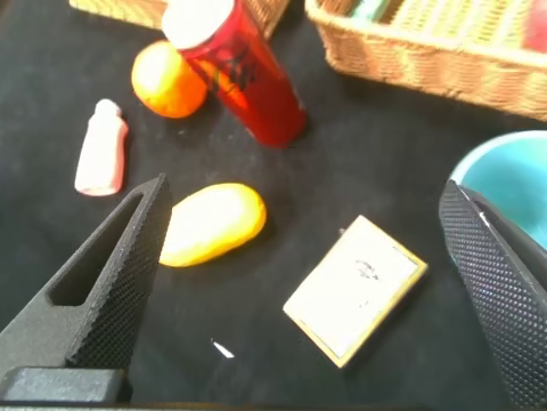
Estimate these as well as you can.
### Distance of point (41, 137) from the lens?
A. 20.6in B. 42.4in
A

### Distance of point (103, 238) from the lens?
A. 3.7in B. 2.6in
A

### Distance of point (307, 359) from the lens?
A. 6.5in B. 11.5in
B

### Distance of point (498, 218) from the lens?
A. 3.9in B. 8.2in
A

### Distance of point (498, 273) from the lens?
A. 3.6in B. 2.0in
A

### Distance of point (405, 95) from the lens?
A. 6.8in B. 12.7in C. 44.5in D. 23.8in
B

